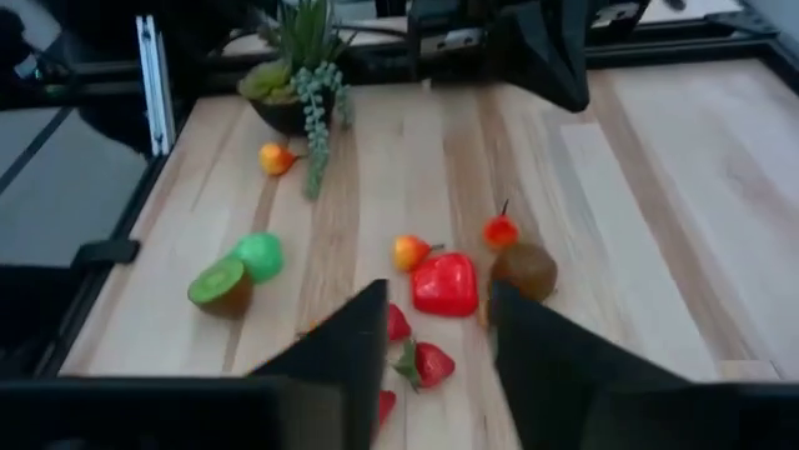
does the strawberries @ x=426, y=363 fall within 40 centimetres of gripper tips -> Yes.
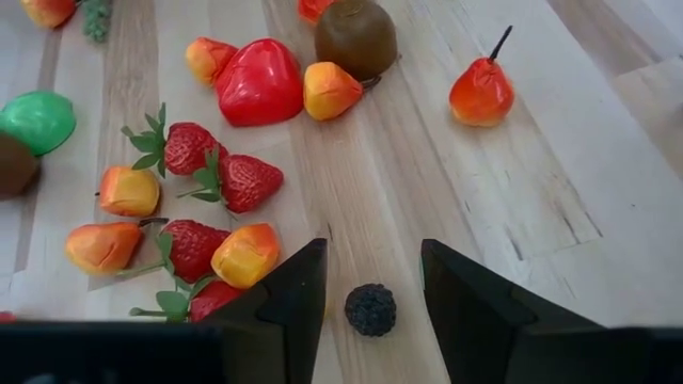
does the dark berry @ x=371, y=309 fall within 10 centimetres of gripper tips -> Yes.
